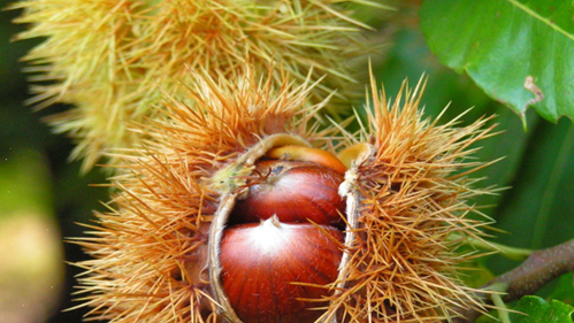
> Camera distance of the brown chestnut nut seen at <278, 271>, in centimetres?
Around 21.5 centimetres
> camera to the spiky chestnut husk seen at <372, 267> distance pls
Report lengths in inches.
Around 8.4 inches
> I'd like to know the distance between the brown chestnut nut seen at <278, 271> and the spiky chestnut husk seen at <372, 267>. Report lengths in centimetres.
Around 2.0 centimetres
